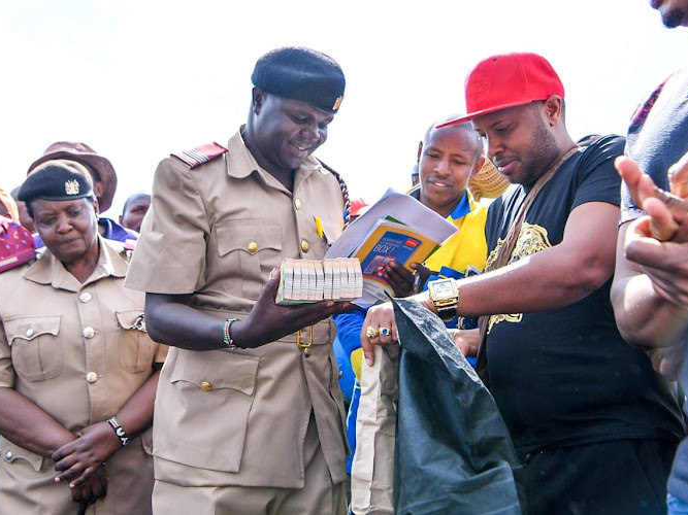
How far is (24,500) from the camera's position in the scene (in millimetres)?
3279

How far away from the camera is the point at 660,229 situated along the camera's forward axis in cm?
129

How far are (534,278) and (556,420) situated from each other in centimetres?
53

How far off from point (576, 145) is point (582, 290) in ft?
2.50

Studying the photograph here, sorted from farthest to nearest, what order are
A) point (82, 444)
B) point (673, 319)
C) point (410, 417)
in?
1. point (82, 444)
2. point (410, 417)
3. point (673, 319)

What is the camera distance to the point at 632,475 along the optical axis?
217 centimetres

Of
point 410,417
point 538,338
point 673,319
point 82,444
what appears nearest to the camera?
point 673,319

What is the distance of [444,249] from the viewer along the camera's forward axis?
341 centimetres

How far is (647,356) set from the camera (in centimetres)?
232

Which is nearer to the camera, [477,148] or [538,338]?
[538,338]

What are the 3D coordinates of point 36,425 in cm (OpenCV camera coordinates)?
(-145, 80, 326)

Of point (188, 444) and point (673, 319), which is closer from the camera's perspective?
point (673, 319)

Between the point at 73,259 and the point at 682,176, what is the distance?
309 cm

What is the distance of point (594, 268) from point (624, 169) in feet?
2.84

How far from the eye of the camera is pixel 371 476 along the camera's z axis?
202 cm

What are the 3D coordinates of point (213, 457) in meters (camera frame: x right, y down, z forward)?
(-0.46, 0.70, 2.42)

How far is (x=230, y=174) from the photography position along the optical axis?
261 centimetres

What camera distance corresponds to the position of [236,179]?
264cm

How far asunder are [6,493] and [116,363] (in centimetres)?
80

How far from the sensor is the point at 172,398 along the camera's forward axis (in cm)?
257

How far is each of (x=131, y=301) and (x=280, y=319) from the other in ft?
5.29

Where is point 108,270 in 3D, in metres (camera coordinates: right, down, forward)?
(-1.23, 0.07, 3.63)

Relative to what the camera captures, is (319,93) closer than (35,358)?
Yes
